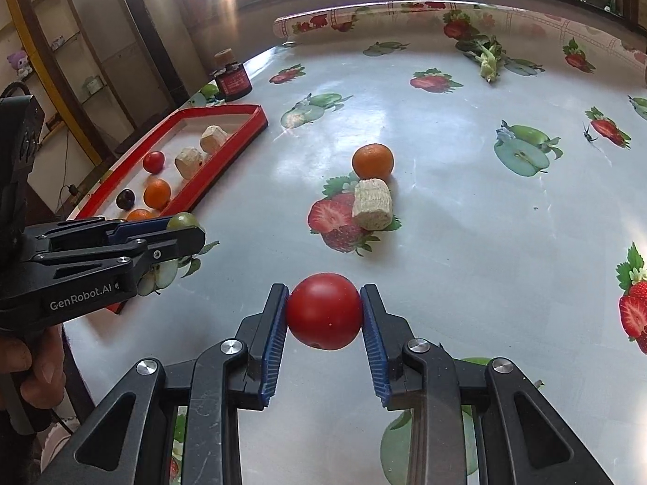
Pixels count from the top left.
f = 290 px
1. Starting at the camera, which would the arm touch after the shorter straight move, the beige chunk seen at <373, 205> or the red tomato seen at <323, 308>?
the red tomato
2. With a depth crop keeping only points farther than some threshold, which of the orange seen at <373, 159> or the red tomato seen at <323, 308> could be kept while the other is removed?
the orange
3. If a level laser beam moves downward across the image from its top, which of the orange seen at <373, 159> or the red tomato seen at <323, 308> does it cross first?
the orange
